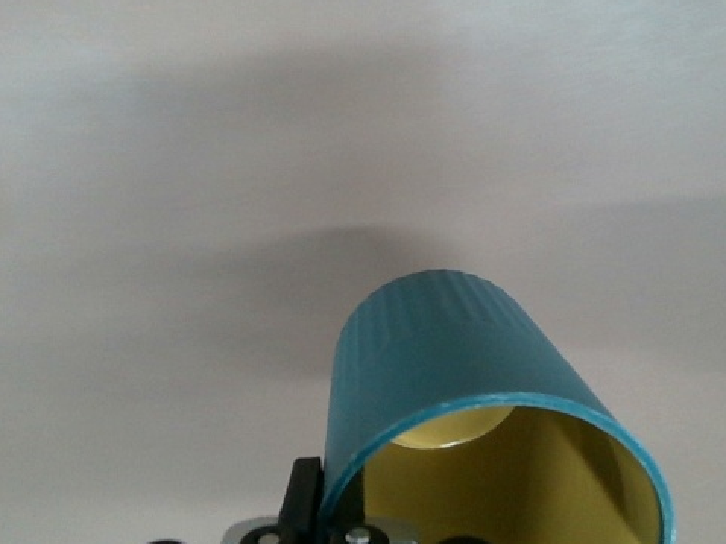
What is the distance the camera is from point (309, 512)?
131 millimetres

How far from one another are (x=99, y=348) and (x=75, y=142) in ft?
0.414

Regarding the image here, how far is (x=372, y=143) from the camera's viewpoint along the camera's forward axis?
0.293 meters

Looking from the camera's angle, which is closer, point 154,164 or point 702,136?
point 702,136

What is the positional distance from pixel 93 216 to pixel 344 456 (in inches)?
9.95

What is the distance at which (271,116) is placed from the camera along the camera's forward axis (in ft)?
0.968

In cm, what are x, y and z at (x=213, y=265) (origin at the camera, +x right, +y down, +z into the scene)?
(-8.4, -0.4, 32.9)

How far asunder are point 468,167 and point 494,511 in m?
0.161

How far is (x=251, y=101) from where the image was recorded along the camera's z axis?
29.4cm

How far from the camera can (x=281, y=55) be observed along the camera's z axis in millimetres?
284

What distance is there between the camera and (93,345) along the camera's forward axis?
1.182 ft

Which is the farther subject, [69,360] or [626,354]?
[69,360]

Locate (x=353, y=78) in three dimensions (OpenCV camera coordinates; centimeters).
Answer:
(-0.5, -9.3, 28.3)

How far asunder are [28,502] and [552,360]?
1.371ft

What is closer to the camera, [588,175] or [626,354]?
[588,175]

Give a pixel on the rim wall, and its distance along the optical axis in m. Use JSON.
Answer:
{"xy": [483, 426], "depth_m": 0.238}

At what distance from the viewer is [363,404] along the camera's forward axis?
5.83 inches

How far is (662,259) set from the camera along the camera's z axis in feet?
0.968
